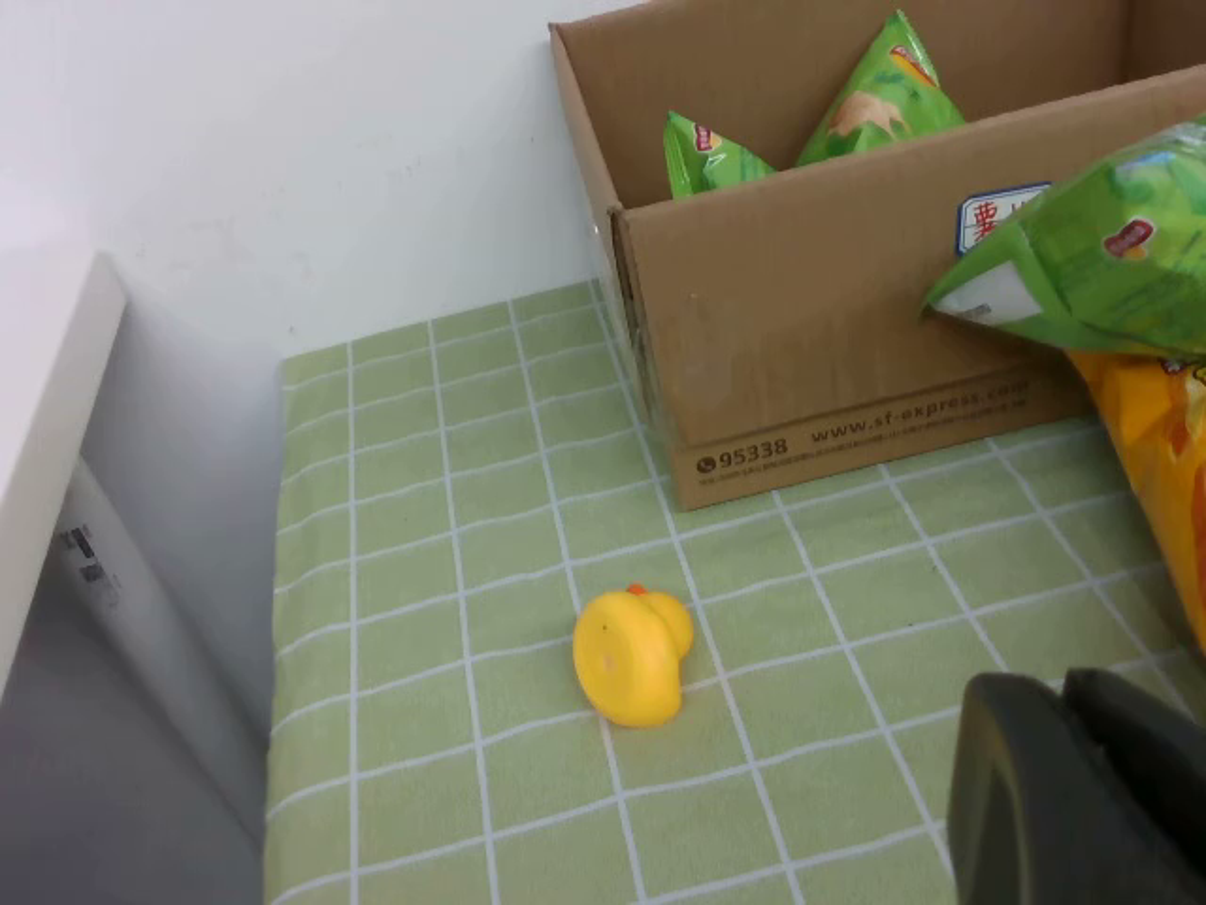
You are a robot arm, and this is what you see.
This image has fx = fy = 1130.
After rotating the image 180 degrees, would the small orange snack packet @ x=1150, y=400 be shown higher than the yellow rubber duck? No.
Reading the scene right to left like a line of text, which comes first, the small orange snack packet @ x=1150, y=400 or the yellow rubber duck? The small orange snack packet.
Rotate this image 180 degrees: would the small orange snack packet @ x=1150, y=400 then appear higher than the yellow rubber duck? No.
